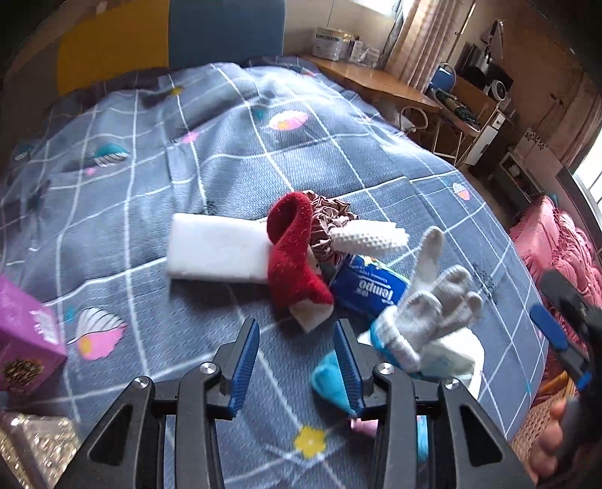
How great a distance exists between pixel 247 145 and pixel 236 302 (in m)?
0.22

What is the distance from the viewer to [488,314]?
24.1 centimetres

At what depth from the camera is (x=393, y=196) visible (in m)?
0.30

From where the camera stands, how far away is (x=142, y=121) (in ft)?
1.08

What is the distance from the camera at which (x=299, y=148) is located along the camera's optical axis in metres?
0.31

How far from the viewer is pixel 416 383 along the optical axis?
0.224 ft

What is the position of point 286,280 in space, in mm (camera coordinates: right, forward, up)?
(-7, 179, -14)

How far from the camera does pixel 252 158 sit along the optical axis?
286mm

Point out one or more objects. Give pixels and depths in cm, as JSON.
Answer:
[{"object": "blue Tempo tissue pack", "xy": [371, 290], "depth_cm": 19.7}, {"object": "grey knit glove", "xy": [425, 312], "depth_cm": 14.4}, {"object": "grey checked bedspread", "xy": [211, 158], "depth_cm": 26.1}, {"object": "white foam block", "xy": [218, 248], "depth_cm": 18.9}, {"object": "blue plush", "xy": [329, 380], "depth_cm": 15.2}, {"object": "brown scrunchie", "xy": [331, 222], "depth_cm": 19.8}]

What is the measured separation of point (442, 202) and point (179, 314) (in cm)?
41.9

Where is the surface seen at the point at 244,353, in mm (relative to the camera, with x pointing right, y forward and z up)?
(-20, 84, -35)

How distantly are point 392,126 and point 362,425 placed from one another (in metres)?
0.73

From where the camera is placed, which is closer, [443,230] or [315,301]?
[315,301]

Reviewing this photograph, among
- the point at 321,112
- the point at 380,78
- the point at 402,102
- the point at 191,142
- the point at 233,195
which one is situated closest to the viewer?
the point at 233,195

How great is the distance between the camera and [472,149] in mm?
1363

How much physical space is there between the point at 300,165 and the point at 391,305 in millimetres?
212

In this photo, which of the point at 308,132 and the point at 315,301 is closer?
the point at 315,301

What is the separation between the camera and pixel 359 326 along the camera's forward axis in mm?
207
